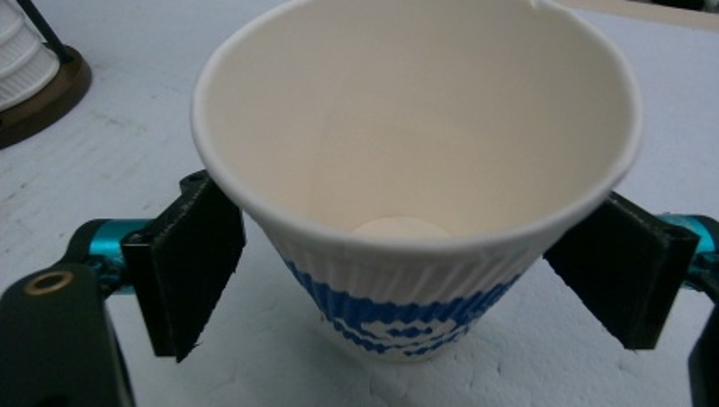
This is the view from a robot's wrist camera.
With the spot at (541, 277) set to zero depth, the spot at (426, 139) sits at -1.4 in.
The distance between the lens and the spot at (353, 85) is 3.6 in.
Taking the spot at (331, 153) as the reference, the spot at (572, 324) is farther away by 1.1 in.
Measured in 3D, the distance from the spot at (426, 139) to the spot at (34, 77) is 9.7 in.
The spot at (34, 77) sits 8.5 in from the camera.
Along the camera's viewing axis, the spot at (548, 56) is 2.9 in out.
